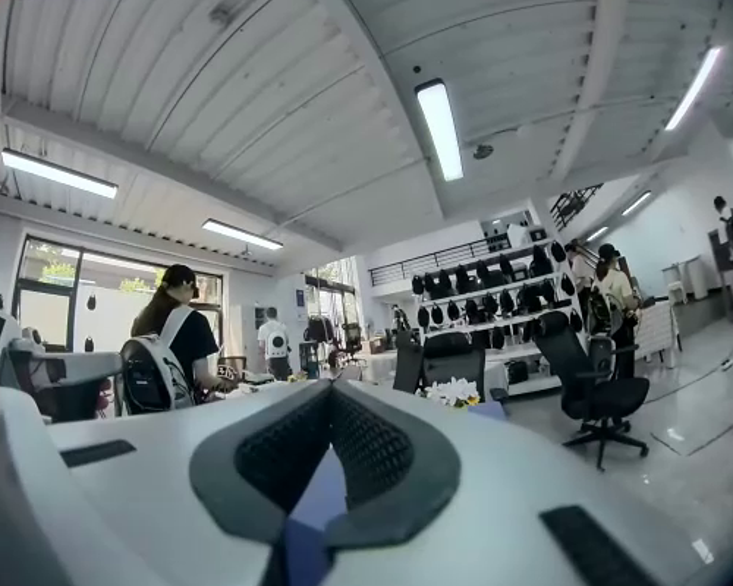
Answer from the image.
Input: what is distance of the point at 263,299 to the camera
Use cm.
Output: 476.2 centimeters.
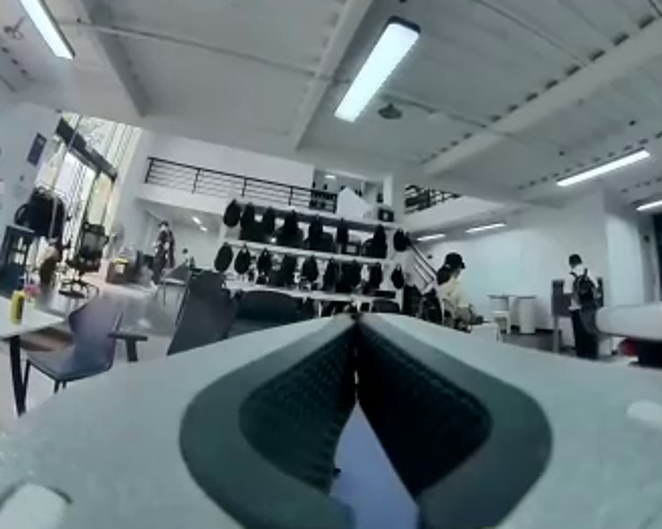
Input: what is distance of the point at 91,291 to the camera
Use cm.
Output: 492.5 centimeters.
